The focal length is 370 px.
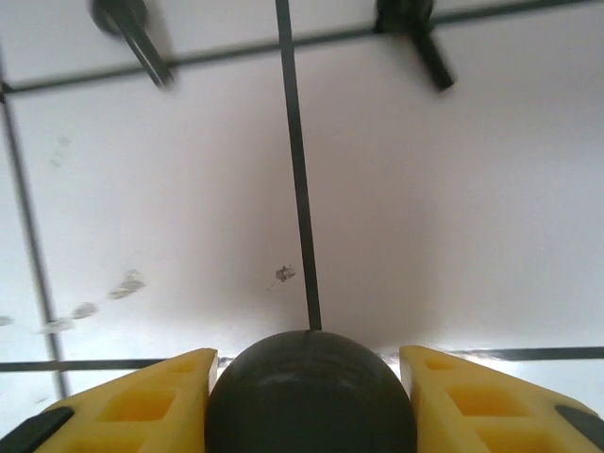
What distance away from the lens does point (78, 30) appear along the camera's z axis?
0.389 feet

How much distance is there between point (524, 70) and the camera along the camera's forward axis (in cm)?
10.2

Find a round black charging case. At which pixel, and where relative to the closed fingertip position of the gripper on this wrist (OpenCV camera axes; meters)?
[310, 396], offset (0.000, -0.001, -0.018)

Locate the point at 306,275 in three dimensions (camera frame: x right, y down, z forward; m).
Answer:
(0.001, 0.014, 0.120)

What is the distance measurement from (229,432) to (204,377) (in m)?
0.012

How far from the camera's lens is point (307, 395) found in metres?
0.075

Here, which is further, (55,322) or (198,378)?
(55,322)

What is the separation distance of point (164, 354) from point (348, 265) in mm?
73

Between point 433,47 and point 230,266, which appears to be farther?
point 230,266

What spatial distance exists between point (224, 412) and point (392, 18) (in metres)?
0.105

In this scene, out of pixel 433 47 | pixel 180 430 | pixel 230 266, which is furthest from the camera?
pixel 230 266

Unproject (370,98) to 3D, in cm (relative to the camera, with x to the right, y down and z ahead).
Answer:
(2.0, -3.9, 10.9)

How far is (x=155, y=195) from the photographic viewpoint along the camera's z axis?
0.404 feet

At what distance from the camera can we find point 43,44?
0.398 feet

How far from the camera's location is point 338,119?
111 millimetres

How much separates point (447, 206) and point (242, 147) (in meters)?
0.065

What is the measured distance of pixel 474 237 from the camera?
0.361ft

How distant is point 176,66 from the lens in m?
0.116
